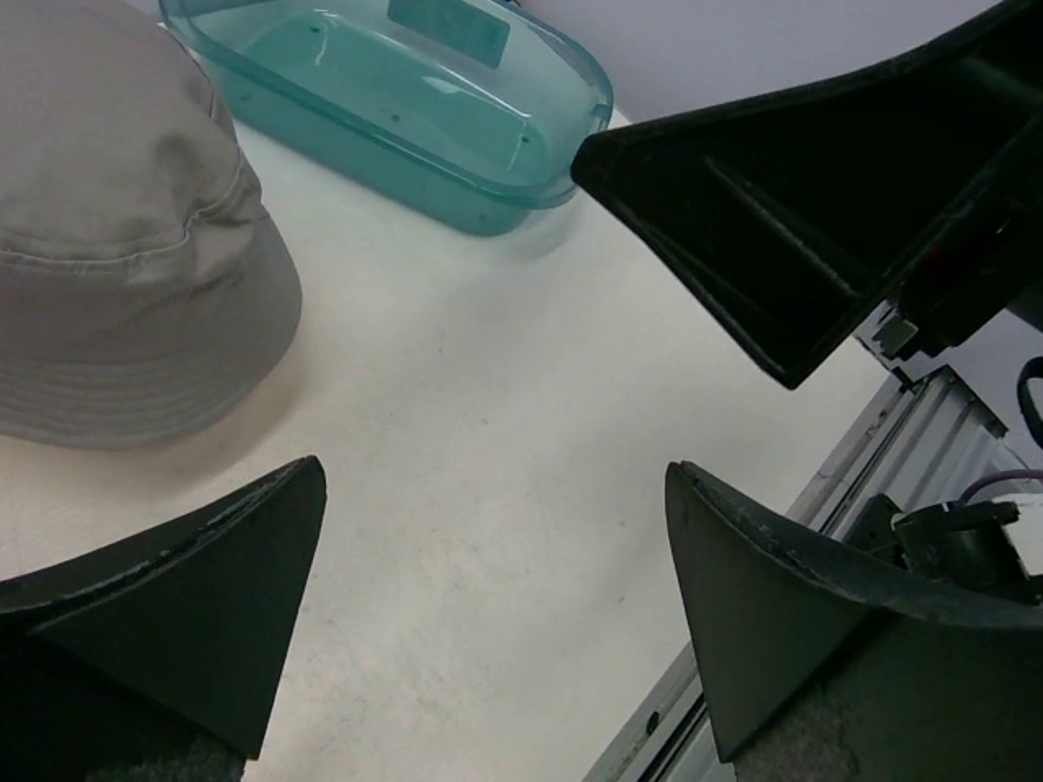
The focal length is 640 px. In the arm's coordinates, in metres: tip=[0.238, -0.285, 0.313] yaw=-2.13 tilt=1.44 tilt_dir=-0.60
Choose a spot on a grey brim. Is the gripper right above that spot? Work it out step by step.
Grey brim: at (157, 399)
Going straight down, the gripper lands at: (359, 662)
Gap right in the picture ≈ -0.130 m
Gap up in the picture ≈ 0.105 m
Picture right, in the arm's axes = (cos(yaw), sin(yaw)) = (cos(-2.13), sin(-2.13)) = (-0.531, -0.848)
Picture up, in the arm's axes = (-sin(yaw), cos(yaw)) = (0.848, -0.531)
Move = gap right × picture right + gap up × picture up = -0.130 × (-0.531, -0.848) + 0.105 × (0.848, -0.531) = (0.158, 0.054) m
New position = tip + move = (0.238, -0.285) + (0.158, 0.054) = (0.396, -0.231) m
Length of the move = √(0.158² + 0.054²) = 0.167 m
Lined up (within 0.02 m)? 0.167 ≥ 0.02, so no
